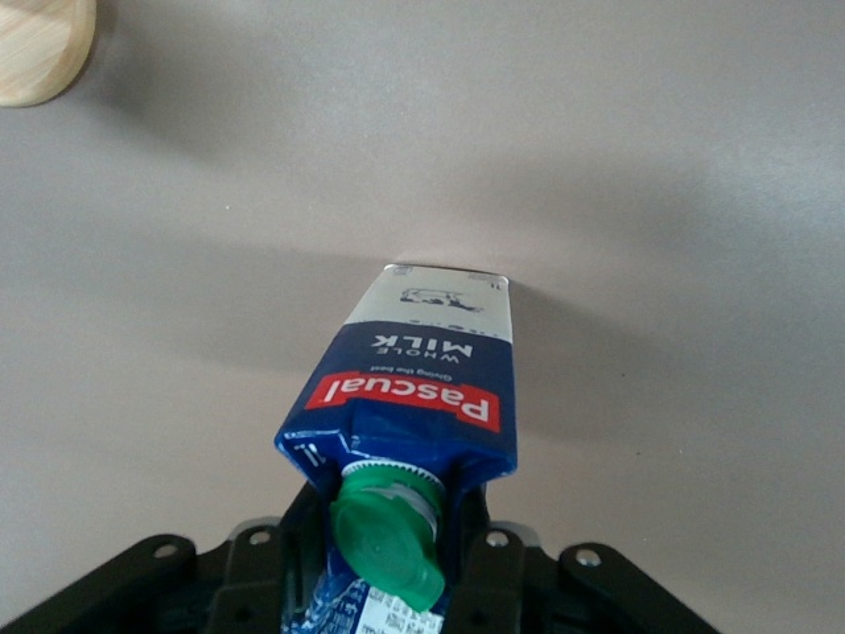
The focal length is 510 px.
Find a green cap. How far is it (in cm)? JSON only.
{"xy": [386, 511], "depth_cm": 12.5}
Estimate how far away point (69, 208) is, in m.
0.32
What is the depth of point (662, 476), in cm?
33.9
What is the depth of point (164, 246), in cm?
32.2
